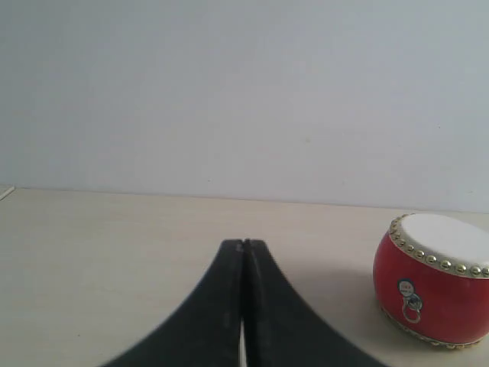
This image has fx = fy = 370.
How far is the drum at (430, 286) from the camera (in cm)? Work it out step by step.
True span ≈ 14.4 cm
Endpoints: (430, 214), (430, 343)
Span in pixels = 343 - 214 = 129 px
Distance = focal length × true span / span in pixels = 370 × 14.4 / 129 = 41.3 cm
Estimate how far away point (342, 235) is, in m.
0.620
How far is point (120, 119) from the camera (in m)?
0.652
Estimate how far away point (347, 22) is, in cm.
60.0
